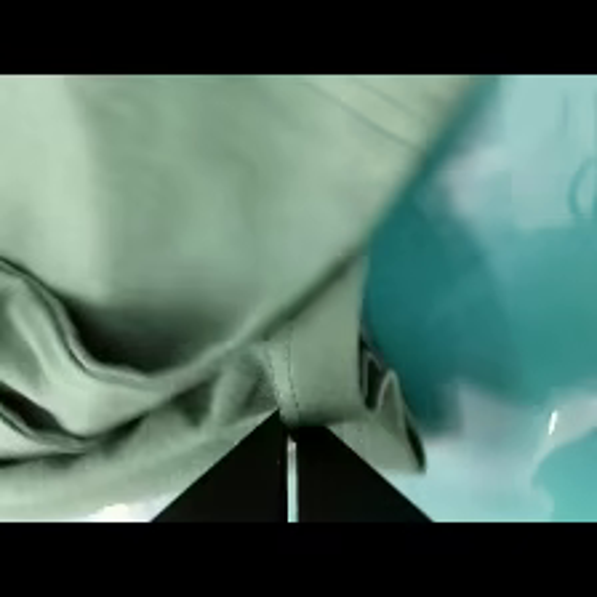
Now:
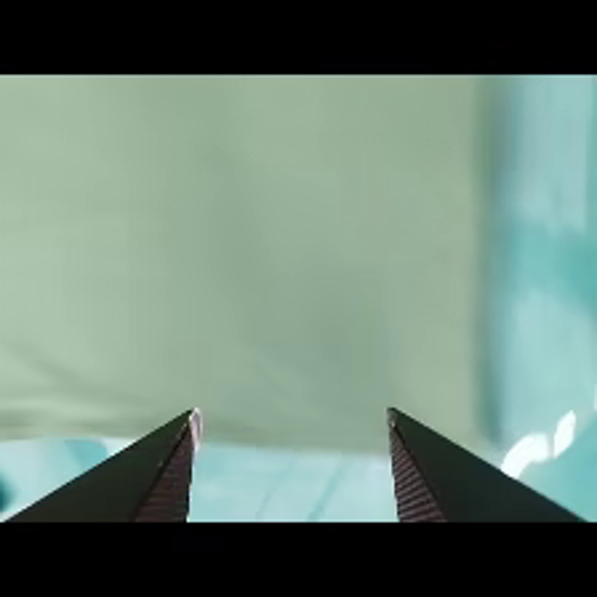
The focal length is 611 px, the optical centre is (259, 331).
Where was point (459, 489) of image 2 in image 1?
on the gripper
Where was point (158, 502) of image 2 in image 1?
on the gripper
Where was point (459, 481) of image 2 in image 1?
on the gripper
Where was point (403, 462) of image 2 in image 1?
on the gripper
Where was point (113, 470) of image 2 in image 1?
on the gripper
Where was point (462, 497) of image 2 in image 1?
on the gripper
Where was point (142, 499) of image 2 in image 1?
on the gripper
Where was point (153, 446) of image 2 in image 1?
on the gripper
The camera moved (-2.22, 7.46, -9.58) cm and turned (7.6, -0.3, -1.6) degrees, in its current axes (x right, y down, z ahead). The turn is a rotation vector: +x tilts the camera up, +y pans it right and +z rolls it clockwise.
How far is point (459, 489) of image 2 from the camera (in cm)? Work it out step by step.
Same point in image 1: it moves with the camera, so can't triangulate
Depth ≈ 12.1 cm
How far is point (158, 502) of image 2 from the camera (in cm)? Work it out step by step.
Same point in image 1: it moves with the camera, so can't triangulate
Depth ≈ 13.0 cm
